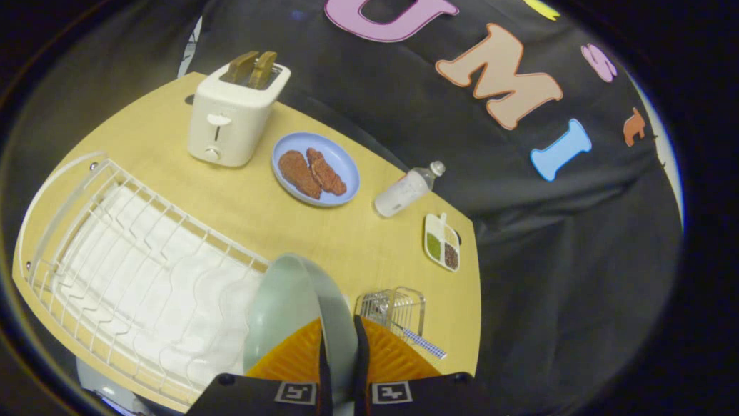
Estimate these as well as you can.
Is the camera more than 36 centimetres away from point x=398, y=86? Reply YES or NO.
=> YES
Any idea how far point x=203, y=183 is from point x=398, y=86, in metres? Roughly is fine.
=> 0.61 metres
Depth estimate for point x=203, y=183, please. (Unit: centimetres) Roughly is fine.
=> 33 centimetres
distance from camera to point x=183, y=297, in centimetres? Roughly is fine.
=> 21 centimetres
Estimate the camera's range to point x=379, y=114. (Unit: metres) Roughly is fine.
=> 0.71 metres
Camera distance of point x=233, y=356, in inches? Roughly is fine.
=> 8 inches
